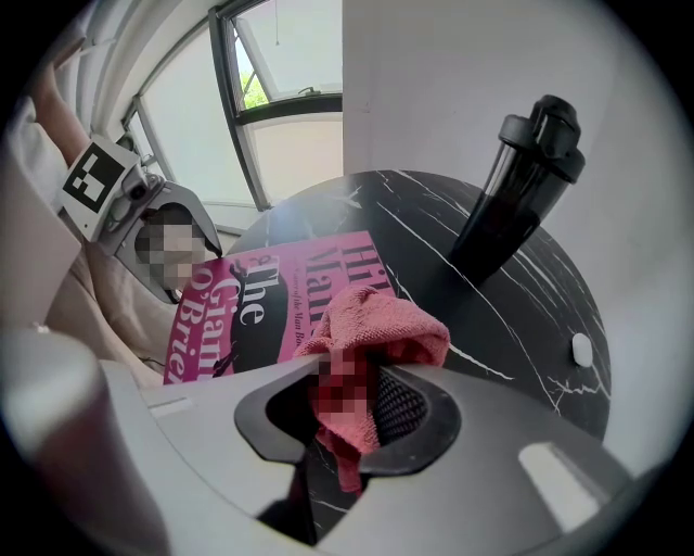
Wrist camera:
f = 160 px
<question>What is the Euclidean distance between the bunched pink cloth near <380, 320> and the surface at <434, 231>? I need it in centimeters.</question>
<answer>It's about 22.7cm.</answer>
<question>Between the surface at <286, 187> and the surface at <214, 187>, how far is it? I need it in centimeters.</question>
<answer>Roughly 116.0cm.</answer>
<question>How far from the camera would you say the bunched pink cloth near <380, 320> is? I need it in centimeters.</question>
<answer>9.1cm, roughly.</answer>
